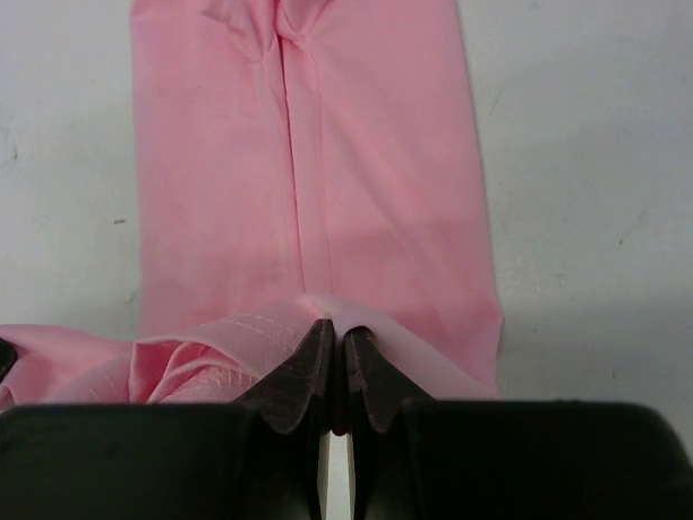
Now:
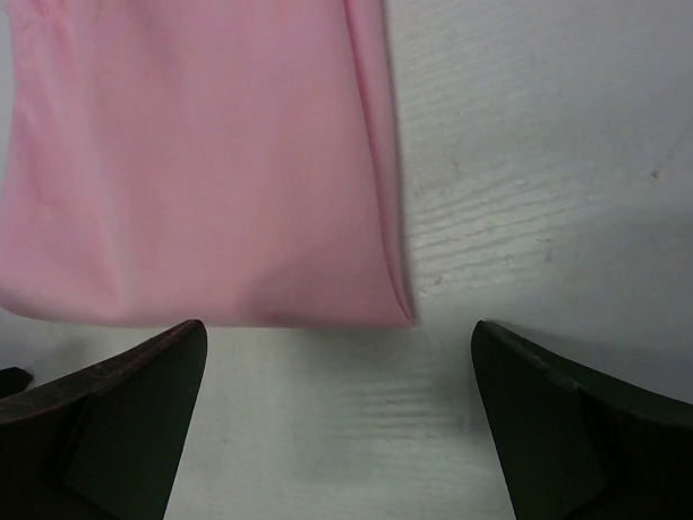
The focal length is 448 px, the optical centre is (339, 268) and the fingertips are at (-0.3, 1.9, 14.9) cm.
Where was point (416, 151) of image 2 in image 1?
[495, 209]
